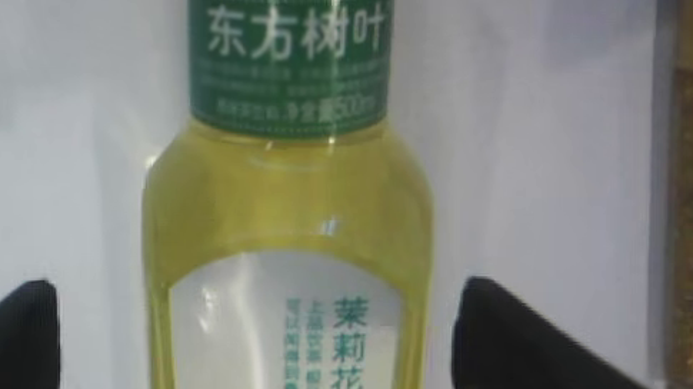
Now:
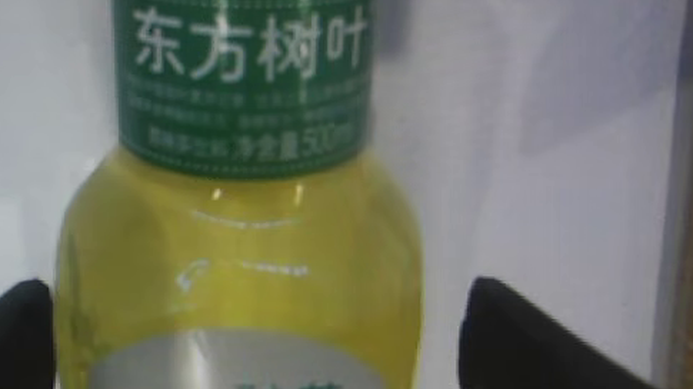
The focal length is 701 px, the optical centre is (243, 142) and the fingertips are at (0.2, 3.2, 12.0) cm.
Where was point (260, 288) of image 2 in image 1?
[304, 220]
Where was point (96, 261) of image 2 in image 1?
[175, 202]
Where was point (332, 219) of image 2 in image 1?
[359, 169]
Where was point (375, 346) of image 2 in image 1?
[394, 273]
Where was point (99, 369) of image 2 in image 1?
[178, 285]
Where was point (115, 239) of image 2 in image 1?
[189, 186]
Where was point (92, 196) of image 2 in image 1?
[172, 155]
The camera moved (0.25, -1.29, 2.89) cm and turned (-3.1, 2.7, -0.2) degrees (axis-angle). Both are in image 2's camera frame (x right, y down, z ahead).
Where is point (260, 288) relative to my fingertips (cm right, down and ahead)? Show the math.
In image 1: (304, 220)
Lens distortion: small
Corrected for the turn = (304, 220) rotated by (3.1, -2.7, 0.2) degrees = (270, 182)
Parallax in y = 182 - 288 = -106 px
Pixels from centre = 182 - 142 = 40 px
Depth = (focal length × move down - pixels from centre × move ahead) / parallax = (701 × (-1.29) - 40 × 2.89) / (-106) = (-904.29 - 115.6) / (-106) = -1019.89 / (-106) = 9.6 cm
Right of the camera = (x - centre x) × depth / focal length = (260 - 243) × 9.6 / 701 = 0.2 cm
Down from the camera = (y - centre y) × depth / focal length = (288 - 142) × 9.6 / 701 = 2.0 cm
From the fingertips = (right, down, depth) - fingertips = (0.2, 2.0, 9.6) - (0.2, 3.2, 12.0) = (0.0, -1.2, -2.4) cm
Is that point where the fingertips would close? no
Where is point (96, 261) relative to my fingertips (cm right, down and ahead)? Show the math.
In image 1: (175, 202)
Lens distortion: small
Corrected for the turn = (175, 202) rotated by (3.1, -2.7, 0.2) degrees = (142, 164)
Parallax in y = 164 - 261 = -97 px
Pixels from centre = 164 - 142 = 22 px
Depth = (focal length × move down - pixels from centre × move ahead) / parallax = (701 × (-1.29) - 22 × 2.89) / (-97) = (-904.29 - 63.58) / (-97) = -967.87 / (-97) = 10.0 cm
Right of the camera = (x - centre x) × depth / focal length = (96 - 243) × 10.0 / 701 = -2.1 cm
Down from the camera = (y - centre y) × depth / focal length = (261 - 142) × 10.0 / 701 = 1.7 cm
From the fingertips = (right, down, depth) - fingertips = (-2.1, 1.7, 10.0) - (0.2, 3.2, 12.0) = (-2.3, -1.5, -2.0) cm
Is that point where the fingertips would close? no
